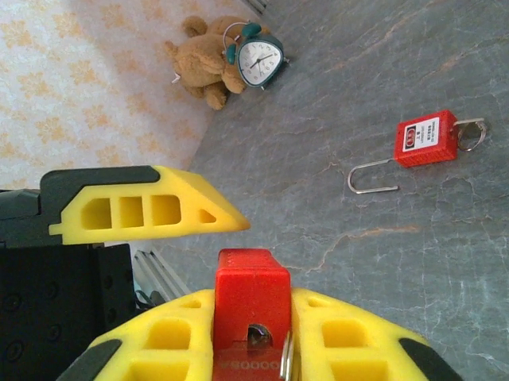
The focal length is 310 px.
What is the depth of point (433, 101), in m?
0.293
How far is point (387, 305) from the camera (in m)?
0.249
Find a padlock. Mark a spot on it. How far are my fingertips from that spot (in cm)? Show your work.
Where the fingertips would meet: at (258, 304), depth ≈ 9.3 cm
Padlock: at (428, 139), depth ≈ 25.7 cm
Ahead = object depth − fingertip depth = 25.7 − 9.3 = 16.4 cm
Right of the fingertips ≈ 14.2 cm
Down from the fingertips ≈ -7.6 cm
Total distance = √(ahead² + right² + down²) = √(16.4² + 14.2² + (-7.6)²) = 23.0 cm
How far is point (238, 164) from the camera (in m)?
0.546
